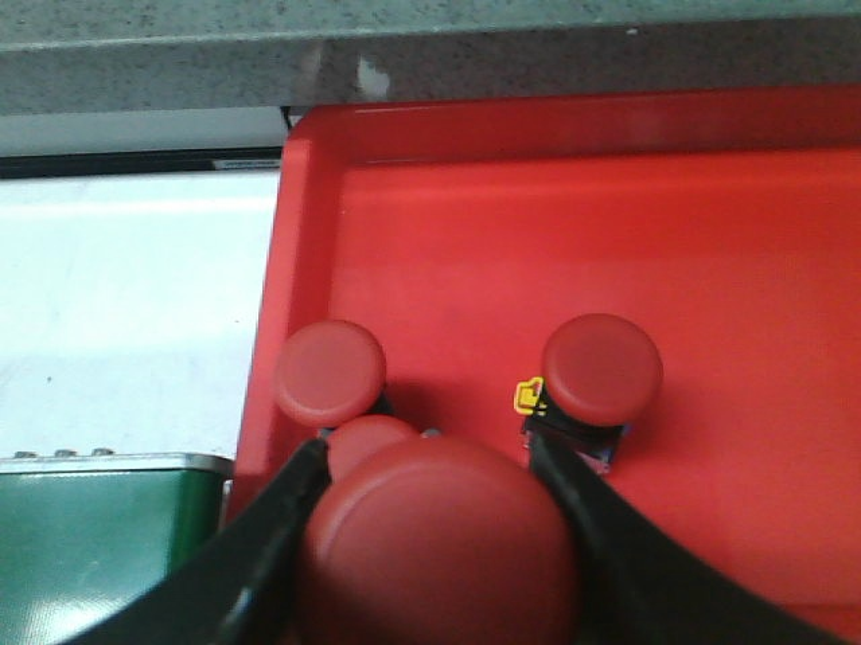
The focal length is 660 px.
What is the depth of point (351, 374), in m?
0.220
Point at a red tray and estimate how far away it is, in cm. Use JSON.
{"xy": [452, 227], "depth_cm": 33.3}
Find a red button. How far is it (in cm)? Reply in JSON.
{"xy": [602, 362], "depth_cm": 21.6}
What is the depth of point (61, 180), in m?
0.369
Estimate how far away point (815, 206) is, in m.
0.323
